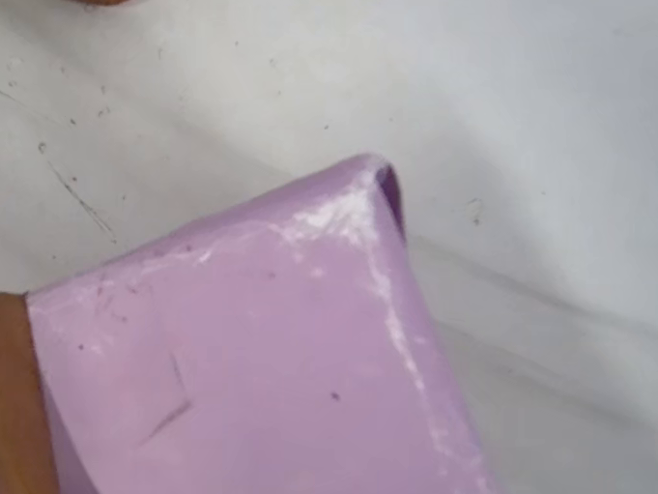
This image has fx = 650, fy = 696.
Is the distance from the camera to the surface at (550,468) smaller than the distance from the camera to the surface at (372,418)? Answer yes or no. No.
So which is further, the surface at (565,77) or the surface at (243,257)? The surface at (565,77).
Checking: how far is the surface at (642,266) from my camera right now? Round it. Approximately 21 cm.
I need to know which of the surface at (540,349) and the surface at (129,314) is farther from the camera. The surface at (540,349).
Estimate, in the real 3D scene, the distance from the surface at (372,418) to the surface at (540,349). Round it. Approximately 11 cm.
Report the point-to-point distance between the surface at (243,257) and the surface at (642,266). Round it. Approximately 14 cm.
